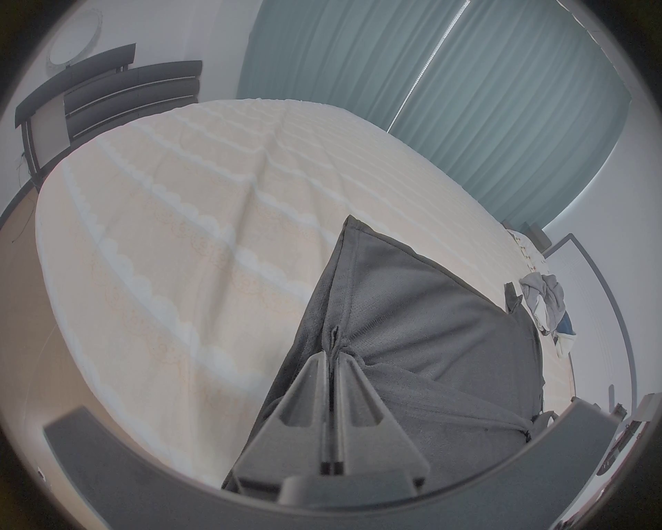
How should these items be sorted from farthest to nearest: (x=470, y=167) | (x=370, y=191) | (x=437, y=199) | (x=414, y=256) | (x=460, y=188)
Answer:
1. (x=470, y=167)
2. (x=460, y=188)
3. (x=437, y=199)
4. (x=370, y=191)
5. (x=414, y=256)

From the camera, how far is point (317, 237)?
18.6cm

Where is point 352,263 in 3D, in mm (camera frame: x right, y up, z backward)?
(20, 1, -160)

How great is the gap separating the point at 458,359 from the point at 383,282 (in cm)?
12.6

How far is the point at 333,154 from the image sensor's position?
1.098 ft

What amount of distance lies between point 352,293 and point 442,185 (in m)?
0.741

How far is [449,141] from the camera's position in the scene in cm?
101.9

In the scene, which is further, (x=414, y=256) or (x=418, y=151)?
(x=418, y=151)

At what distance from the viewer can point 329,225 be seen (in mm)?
204

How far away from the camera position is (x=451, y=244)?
1.042 ft

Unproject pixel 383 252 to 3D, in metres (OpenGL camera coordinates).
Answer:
(0.058, 0.013, -0.186)

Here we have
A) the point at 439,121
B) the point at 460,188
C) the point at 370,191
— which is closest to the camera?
the point at 370,191

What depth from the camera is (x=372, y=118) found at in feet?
3.724

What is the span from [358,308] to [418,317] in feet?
0.232

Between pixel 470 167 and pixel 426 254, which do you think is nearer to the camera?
pixel 426 254

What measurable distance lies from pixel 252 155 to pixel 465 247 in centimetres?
45.8

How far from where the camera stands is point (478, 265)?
32.6cm

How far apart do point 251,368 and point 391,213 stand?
0.282m

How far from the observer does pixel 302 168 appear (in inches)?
10.02

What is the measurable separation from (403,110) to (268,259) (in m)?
1.542

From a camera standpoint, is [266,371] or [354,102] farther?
[354,102]

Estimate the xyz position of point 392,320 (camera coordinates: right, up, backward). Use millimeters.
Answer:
(54, -48, -145)

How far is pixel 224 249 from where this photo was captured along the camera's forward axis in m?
0.132
